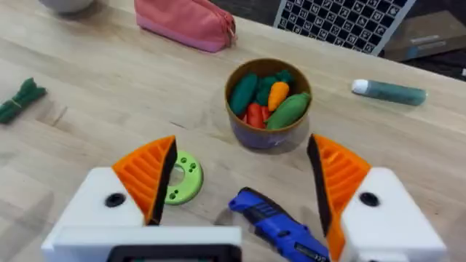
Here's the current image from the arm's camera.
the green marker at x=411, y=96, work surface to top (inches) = 1.1
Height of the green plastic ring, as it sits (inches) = 0.9
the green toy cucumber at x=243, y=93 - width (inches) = 1.3
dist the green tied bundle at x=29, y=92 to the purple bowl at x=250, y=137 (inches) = 17.1
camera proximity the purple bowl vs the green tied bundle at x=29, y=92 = purple bowl
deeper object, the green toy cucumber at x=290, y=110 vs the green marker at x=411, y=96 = green marker
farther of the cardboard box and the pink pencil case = cardboard box
